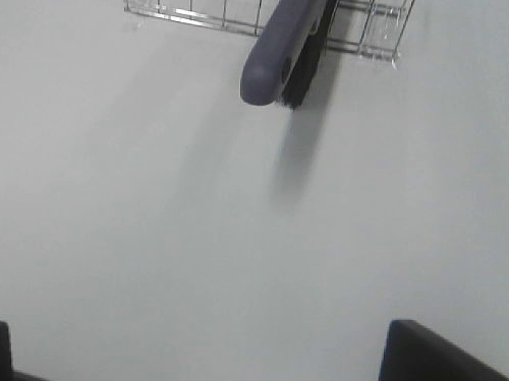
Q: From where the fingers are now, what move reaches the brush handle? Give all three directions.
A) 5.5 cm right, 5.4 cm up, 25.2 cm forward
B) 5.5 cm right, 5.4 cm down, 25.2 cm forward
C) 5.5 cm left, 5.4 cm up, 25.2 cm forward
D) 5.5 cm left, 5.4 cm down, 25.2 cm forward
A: A
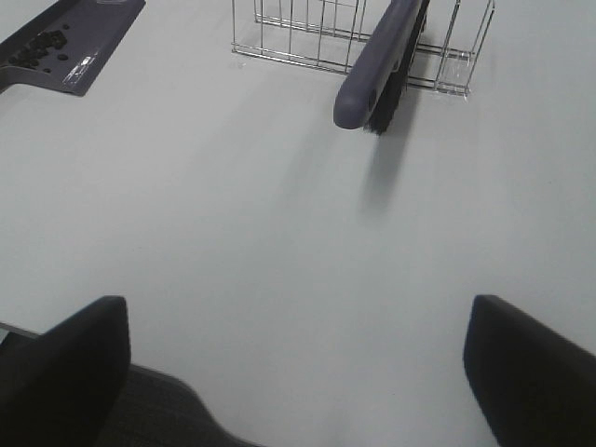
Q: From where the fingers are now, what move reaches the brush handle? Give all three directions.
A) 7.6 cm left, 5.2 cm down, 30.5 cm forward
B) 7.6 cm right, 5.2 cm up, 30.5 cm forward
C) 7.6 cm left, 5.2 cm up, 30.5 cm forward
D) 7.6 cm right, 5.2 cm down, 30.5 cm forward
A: B
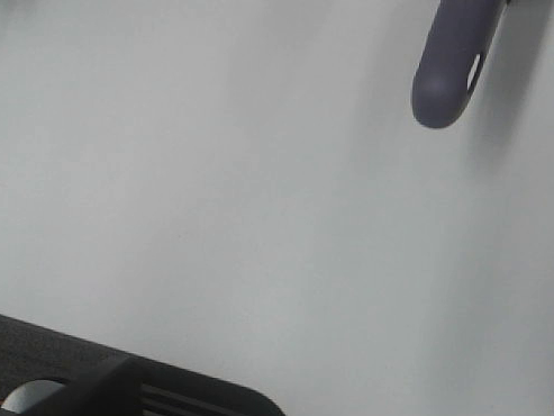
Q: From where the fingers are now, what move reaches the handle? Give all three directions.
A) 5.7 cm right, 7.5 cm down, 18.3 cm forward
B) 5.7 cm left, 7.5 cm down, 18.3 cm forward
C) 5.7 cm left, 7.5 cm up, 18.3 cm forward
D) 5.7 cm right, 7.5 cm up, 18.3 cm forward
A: D
